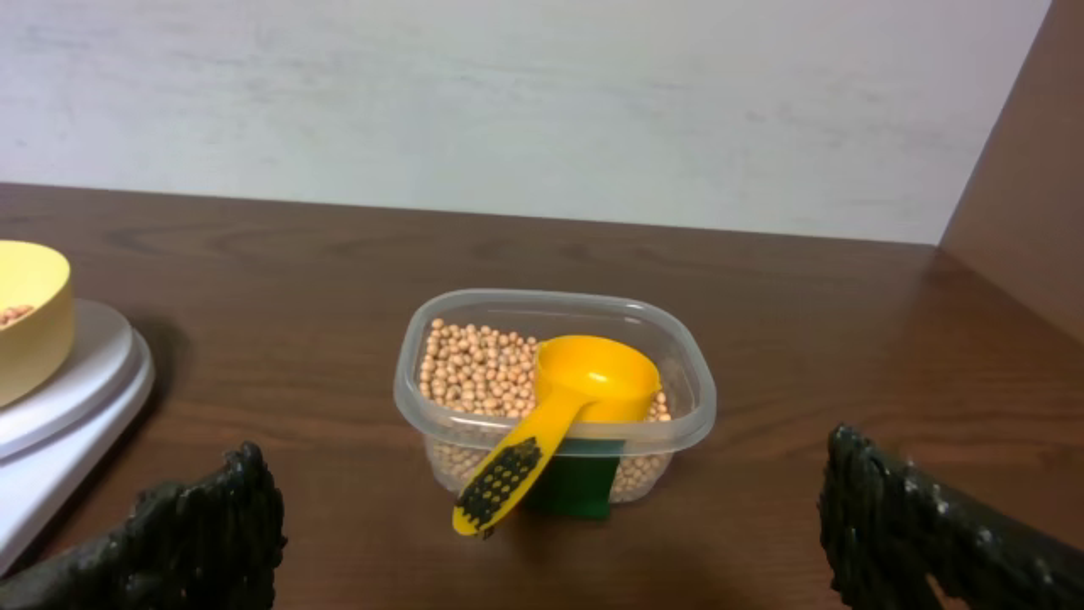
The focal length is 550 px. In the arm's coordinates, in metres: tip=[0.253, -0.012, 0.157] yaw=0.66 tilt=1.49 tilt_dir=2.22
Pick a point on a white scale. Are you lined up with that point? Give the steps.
White scale: at (61, 424)
Going straight down, the gripper lands: below the image
Error right in the image: about -0.225 m
Error up in the image: about 0.137 m
Image right, in the arm's axes = (cos(yaw), sin(yaw)) = (cos(0.66), sin(0.66)) = (0.790, 0.613)
Image up, in the arm's axes = (-sin(yaw), cos(yaw)) = (-0.613, 0.790)
Move = error right * image right + error up * image up = -0.225 * (0.790, 0.613) + 0.137 * (-0.613, 0.790) = (-0.262, -0.030) m
Target = tip + move = (0.253, -0.012) + (-0.262, -0.030) = (-0.009, -0.042) m
Length of the move = sqrt((-0.262)^2 + (-0.030)^2) = 0.264 m
Lined up (within 0.02 m)? 0.264 >= 0.02, so no
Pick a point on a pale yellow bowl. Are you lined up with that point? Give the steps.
Pale yellow bowl: at (36, 271)
Going straight down, the gripper lands: below the image
Error right in the image: about -0.267 m
Error up in the image: about 0.197 m
Image right, in the arm's axes = (cos(yaw), sin(yaw)) = (cos(0.66), sin(0.66)) = (0.790, 0.613)
Image up, in the arm's axes = (-sin(yaw), cos(yaw)) = (-0.613, 0.790)
Move = error right * image right + error up * image up = -0.267 * (0.790, 0.613) + 0.197 * (-0.613, 0.790) = (-0.332, -0.008) m
Target = tip + move = (0.253, -0.012) + (-0.332, -0.008) = (-0.079, -0.020) m
Length of the move = sqrt((-0.332)^2 + (-0.008)^2) = 0.332 m
Lined up (within 0.02 m)? 0.332 >= 0.02, so no
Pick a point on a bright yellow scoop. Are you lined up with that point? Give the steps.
Bright yellow scoop: at (597, 378)
Going straight down, the gripper lands: below the image
Error right in the image: about 0.039 m
Error up in the image: about 0.172 m
Image right, in the arm's axes = (cos(yaw), sin(yaw)) = (cos(0.66), sin(0.66)) = (0.790, 0.613)
Image up, in the arm's axes = (-sin(yaw), cos(yaw)) = (-0.613, 0.790)
Move = error right * image right + error up * image up = 0.039 * (0.790, 0.613) + 0.172 * (-0.613, 0.790) = (-0.075, 0.160) m
Target = tip + move = (0.253, -0.012) + (-0.075, 0.160) = (0.178, 0.148) m
Length of the move = sqrt((-0.075)^2 + 0.160^2) = 0.177 m
Lined up (within 0.02 m)? 0.177 >= 0.02, so no
